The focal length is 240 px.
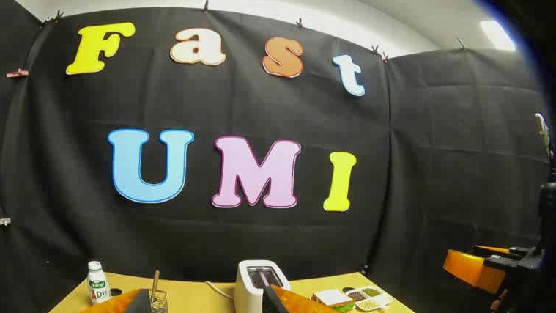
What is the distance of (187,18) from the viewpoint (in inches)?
34.98

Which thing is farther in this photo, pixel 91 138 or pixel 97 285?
pixel 91 138

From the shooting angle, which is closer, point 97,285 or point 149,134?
point 97,285

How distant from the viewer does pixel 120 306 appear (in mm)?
87

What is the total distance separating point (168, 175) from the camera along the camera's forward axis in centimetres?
82.2

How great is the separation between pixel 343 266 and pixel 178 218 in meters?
0.859

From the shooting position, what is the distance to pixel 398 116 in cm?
117.3

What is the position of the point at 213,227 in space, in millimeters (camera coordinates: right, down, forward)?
(-246, 316, 868)

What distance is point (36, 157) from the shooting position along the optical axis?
0.606 metres

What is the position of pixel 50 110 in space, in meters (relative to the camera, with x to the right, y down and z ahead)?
(-0.934, -0.278, 0.645)

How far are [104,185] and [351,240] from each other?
3.792ft

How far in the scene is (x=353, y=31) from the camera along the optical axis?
1.206 meters

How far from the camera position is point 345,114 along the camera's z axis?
1.100 m

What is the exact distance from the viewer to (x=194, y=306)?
574 millimetres

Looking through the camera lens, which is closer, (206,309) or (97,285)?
(97,285)

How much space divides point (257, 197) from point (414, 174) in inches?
33.08

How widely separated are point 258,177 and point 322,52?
2.577 feet

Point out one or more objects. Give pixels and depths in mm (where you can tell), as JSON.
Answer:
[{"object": "small bottle", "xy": [97, 282], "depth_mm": 393}, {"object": "white toaster", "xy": [259, 292]}]
